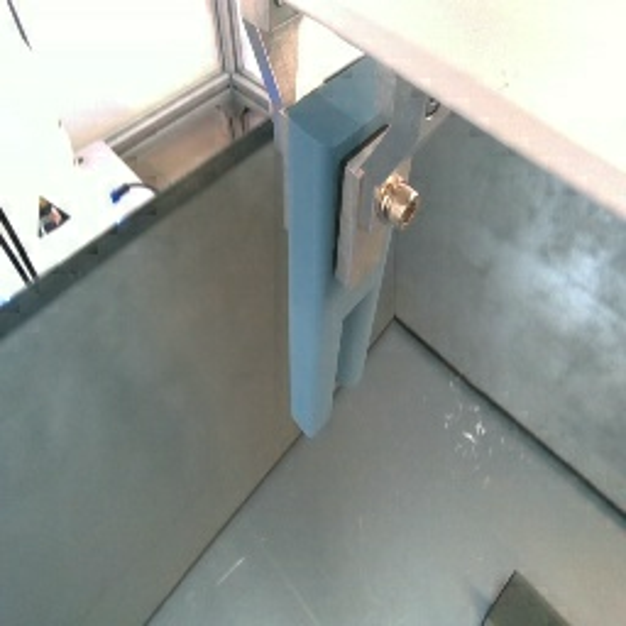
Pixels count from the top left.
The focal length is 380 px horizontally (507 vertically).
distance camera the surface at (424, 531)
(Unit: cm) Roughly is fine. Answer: 36 cm
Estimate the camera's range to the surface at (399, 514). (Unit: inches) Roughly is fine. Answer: 15 in
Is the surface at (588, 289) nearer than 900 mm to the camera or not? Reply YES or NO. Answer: YES
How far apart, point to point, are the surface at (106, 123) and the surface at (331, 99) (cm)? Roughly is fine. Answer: 73 cm
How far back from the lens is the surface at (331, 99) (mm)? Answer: 125 mm
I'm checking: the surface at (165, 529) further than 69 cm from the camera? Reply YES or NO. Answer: NO
